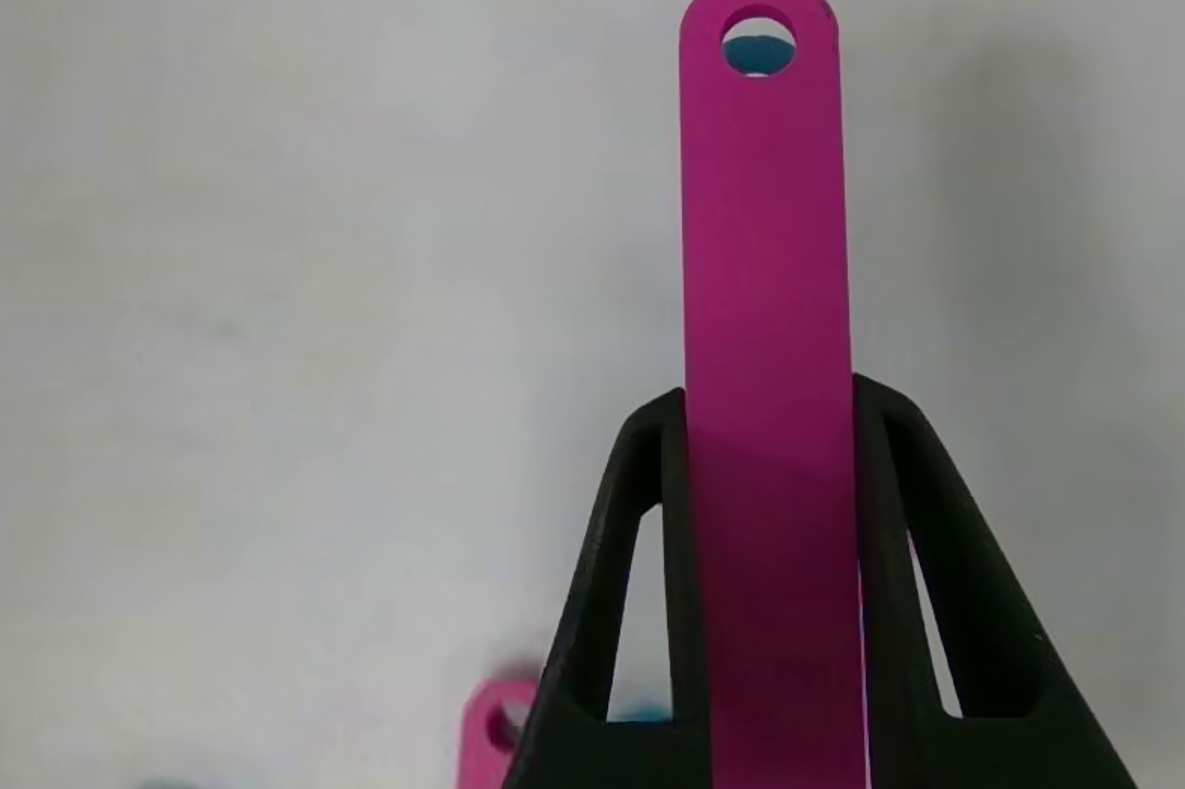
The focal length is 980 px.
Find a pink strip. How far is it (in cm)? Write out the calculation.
Location: (764, 282)
Edge pixels: (686, 435), (853, 428)
Size in pixels = sqrt((853 - 686)^2 + (435 - 428)^2) = 167 px
True size: about 2.0 cm
Distance = focal length * true size / size in pixels = 980 * 2.0 / 167 = 11.7 cm
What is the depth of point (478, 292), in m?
0.180
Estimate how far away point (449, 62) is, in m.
0.182
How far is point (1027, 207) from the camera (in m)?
0.172
